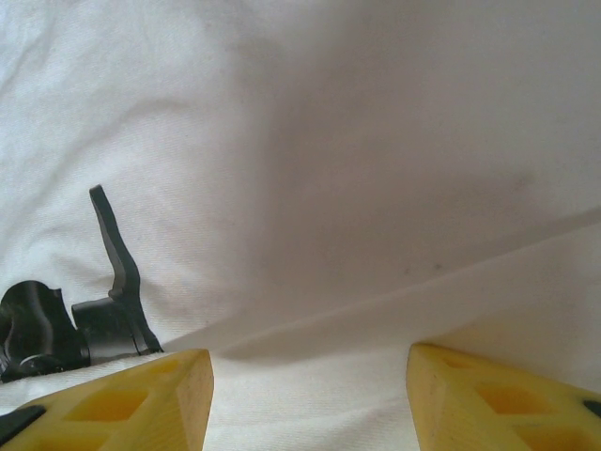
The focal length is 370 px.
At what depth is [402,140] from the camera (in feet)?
0.296

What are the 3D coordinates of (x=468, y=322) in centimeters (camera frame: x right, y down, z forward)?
(4.1, 2.3, 8.9)

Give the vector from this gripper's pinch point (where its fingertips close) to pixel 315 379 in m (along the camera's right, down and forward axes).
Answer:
(0.003, 0.009, 0.015)

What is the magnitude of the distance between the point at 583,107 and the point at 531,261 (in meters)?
0.034

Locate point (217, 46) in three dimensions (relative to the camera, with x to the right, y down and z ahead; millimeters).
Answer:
(-24, -53, 107)

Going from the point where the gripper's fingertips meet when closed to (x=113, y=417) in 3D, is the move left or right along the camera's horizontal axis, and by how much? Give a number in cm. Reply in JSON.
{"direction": "left", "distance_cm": 3.9}

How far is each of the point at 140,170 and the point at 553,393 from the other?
12.5cm

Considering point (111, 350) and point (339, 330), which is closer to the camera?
point (339, 330)

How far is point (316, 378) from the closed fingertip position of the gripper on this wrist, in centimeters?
1.7

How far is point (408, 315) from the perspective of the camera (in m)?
0.095

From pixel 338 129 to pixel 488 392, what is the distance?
68 mm

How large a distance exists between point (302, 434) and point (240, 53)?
11.4 centimetres

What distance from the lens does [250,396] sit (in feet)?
0.388

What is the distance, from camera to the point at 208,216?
0.116 m

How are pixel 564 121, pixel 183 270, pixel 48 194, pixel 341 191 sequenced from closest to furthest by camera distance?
pixel 564 121
pixel 341 191
pixel 183 270
pixel 48 194

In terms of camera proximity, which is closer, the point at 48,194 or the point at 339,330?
the point at 339,330

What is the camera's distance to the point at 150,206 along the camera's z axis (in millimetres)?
125

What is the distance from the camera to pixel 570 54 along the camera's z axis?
0.246ft

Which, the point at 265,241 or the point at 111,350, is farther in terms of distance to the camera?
the point at 111,350

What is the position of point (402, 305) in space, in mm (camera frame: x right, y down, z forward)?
(26, 20, 95)

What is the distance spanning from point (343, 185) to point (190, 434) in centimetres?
6.8

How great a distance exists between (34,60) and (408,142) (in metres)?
0.143

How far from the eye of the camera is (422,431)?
0.083 metres

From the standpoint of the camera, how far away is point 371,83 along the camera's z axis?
9.1 cm

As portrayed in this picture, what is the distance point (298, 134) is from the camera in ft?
0.330

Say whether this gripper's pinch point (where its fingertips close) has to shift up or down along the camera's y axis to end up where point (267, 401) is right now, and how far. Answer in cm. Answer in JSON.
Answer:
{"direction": "down", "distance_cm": 2.0}

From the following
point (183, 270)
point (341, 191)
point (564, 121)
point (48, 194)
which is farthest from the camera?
point (48, 194)
